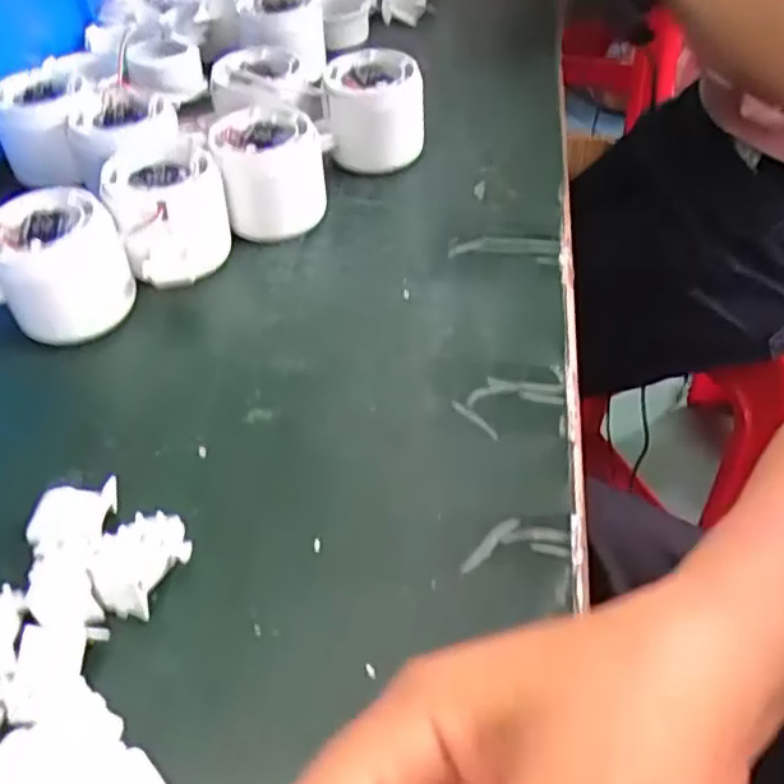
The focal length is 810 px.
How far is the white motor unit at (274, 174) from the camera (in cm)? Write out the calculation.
Endpoints: (266, 107), (266, 242)
True span: about 7.2 cm
Span in pixels = 242 - 107 = 135 px
Depth = focal length * true span / span in pixels = 810 * 7.2 / 135 = 43.2 cm
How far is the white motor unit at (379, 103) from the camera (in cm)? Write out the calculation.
Endpoints: (373, 47), (373, 175)
True span: about 7.4 cm
Span in pixels = 175 - 47 = 128 px
Depth = focal length * true span / span in pixels = 810 * 7.4 / 128 = 46.8 cm
